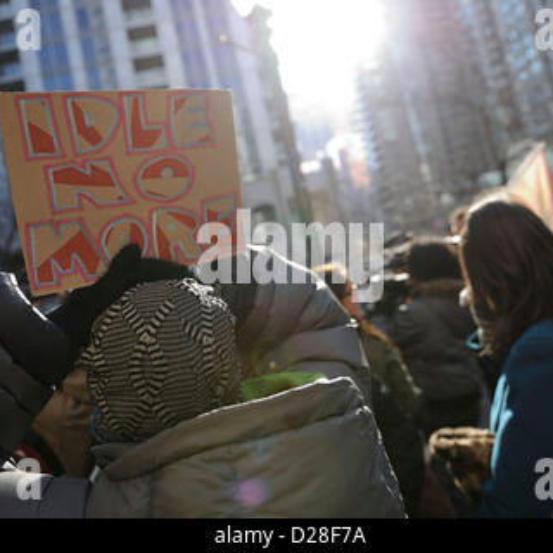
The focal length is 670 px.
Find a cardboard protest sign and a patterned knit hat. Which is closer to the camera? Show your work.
Cardboard protest sign: pixel (116, 177), depth: about 121.8 cm
Patterned knit hat: pixel (161, 360), depth: about 88.5 cm
Compare the depths: 88.5 < 121.8
Closer to the camera: patterned knit hat
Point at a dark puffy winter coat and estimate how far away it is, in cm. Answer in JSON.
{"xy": [441, 355], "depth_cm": 246.2}
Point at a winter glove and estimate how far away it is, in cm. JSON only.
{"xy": [109, 292], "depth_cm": 107.0}
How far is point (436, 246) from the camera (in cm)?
251.0
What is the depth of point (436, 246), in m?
2.510
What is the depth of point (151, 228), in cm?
122.1
